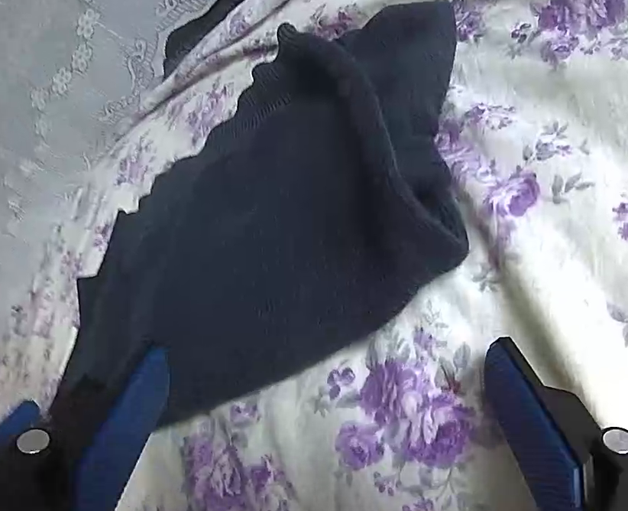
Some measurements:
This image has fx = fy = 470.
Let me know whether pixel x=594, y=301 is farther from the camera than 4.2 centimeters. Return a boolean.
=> True
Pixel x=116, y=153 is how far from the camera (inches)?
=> 22.6
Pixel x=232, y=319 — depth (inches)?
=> 7.5
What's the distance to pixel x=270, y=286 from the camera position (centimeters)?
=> 18.0
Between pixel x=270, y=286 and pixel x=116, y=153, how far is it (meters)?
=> 0.486
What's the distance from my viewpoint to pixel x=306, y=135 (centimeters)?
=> 21.3
